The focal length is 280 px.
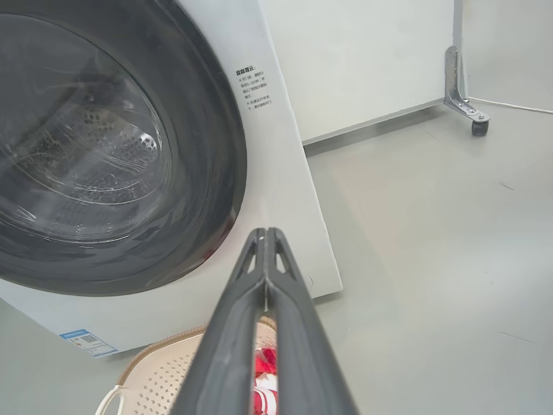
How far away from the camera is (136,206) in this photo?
445 millimetres

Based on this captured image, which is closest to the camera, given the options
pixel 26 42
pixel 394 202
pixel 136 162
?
pixel 26 42

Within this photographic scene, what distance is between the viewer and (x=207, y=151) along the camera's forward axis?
0.373 meters

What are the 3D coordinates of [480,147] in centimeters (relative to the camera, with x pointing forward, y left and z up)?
(87.8, -63.0, 18.4)

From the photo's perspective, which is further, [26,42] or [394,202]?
[394,202]

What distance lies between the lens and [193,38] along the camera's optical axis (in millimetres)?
305

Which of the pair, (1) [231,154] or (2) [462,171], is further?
(2) [462,171]

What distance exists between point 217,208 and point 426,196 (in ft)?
2.059

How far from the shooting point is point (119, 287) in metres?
0.473

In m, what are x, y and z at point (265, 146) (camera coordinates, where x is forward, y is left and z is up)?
(0.394, 0.016, 0.083)

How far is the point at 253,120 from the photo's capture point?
14.75 inches

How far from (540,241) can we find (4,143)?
0.959m

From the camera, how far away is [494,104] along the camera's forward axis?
1052mm

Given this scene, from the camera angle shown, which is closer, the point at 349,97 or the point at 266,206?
the point at 266,206

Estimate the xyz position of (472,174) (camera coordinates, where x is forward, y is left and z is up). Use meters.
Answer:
(0.793, -0.549, 0.091)

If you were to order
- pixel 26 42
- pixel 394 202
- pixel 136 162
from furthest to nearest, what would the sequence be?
pixel 394 202, pixel 136 162, pixel 26 42

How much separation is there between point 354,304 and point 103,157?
0.534m

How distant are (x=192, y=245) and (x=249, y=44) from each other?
284 mm

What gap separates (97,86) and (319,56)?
2.507ft

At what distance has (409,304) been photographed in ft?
1.805

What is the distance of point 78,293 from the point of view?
470 mm

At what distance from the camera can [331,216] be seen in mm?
854

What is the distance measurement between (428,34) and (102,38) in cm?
96.3
